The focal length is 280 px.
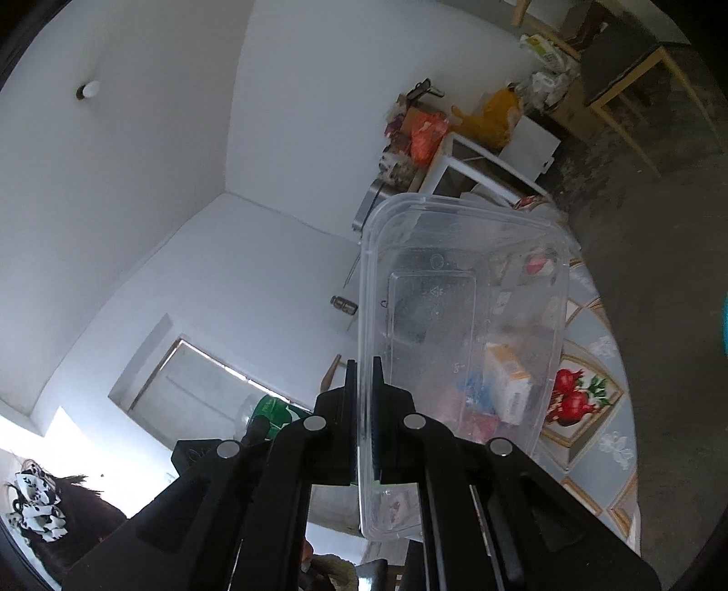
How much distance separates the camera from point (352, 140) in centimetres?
215.2

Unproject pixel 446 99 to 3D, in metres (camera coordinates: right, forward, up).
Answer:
(0.646, 1.632, 1.513)

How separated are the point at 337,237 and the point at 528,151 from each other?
2153 mm

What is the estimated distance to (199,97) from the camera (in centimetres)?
163.2

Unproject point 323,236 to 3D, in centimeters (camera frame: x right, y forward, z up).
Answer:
(-40.3, 296.3, 69.3)

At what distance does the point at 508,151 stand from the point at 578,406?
1688 mm

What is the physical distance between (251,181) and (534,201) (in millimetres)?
2994

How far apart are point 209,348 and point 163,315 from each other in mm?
508

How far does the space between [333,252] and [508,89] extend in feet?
7.316

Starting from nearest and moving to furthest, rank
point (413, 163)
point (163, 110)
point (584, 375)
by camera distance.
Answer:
point (584, 375) < point (413, 163) < point (163, 110)

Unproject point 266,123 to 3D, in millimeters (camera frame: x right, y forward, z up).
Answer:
(-922, 2232, 1736)

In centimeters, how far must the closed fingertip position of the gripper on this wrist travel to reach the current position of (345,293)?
162.4

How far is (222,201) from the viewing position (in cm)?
292.4

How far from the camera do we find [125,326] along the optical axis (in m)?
1.690

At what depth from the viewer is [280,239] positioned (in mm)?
2768

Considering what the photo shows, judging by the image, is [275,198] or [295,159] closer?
[295,159]

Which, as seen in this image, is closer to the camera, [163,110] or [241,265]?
[163,110]

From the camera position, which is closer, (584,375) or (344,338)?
(584,375)

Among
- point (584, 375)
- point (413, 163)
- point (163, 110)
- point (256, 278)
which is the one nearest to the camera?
point (584, 375)

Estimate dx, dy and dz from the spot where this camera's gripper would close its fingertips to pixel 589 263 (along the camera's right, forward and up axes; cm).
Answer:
(89.5, 68.7, 18.2)

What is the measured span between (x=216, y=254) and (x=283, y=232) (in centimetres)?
74.8

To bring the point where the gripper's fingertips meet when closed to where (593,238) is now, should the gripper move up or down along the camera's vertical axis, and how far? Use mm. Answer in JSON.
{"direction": "up", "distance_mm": 290}

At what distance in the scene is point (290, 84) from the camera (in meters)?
1.882

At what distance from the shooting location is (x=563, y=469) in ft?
0.640

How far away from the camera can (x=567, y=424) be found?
228 mm

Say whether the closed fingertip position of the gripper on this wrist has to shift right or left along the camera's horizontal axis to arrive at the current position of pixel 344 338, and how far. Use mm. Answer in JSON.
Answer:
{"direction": "left", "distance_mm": 135}

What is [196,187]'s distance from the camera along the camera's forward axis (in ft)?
7.943
